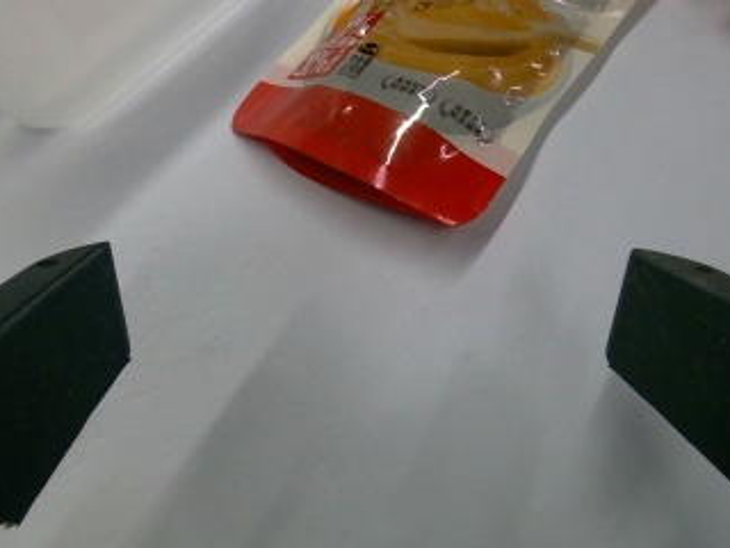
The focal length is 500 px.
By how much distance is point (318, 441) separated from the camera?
0.116 metres

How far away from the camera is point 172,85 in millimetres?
180

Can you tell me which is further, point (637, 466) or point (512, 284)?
point (512, 284)

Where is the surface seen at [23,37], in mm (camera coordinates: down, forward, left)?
(-71, 142, 103)

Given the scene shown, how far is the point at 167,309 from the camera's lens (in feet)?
0.448

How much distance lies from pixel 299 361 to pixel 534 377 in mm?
57

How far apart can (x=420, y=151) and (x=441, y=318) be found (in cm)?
4.4

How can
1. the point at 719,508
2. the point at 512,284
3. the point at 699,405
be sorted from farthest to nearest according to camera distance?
the point at 512,284 > the point at 719,508 > the point at 699,405

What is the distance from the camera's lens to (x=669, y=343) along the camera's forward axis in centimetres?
8.0

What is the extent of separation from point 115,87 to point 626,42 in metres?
0.176

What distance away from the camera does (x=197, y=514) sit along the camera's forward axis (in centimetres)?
11.1

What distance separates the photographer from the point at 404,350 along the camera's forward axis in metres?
0.124

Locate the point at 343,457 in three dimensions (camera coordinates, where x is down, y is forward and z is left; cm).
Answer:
(4.2, 11.4, 0.5)

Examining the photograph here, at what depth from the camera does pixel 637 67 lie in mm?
160

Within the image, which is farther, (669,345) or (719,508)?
(719,508)

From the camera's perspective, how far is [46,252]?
150 mm

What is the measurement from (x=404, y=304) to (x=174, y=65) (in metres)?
0.134

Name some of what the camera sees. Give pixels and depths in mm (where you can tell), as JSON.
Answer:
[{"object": "clear plastic bin", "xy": [44, 58]}, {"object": "red-edged snack pouch", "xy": [409, 108], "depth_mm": 136}]
